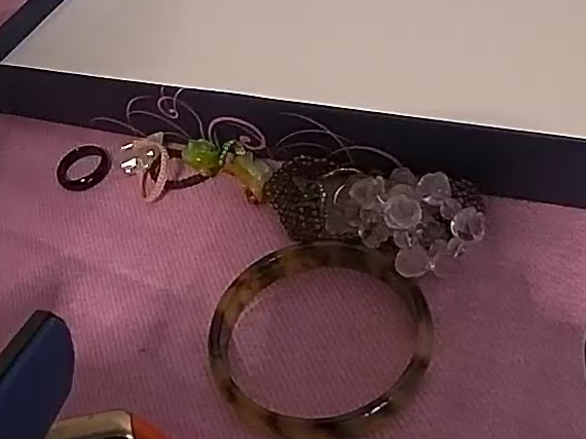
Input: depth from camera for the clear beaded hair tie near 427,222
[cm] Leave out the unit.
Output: 18.8
